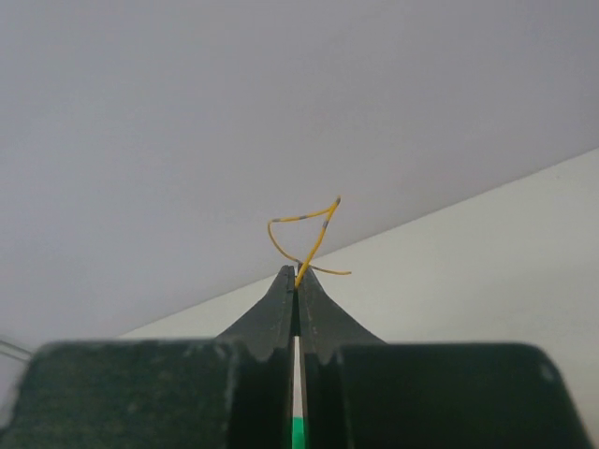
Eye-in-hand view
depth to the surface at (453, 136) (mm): 360
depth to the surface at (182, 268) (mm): 570
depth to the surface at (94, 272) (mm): 607
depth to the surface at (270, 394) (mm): 50
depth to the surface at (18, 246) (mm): 574
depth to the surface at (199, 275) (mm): 578
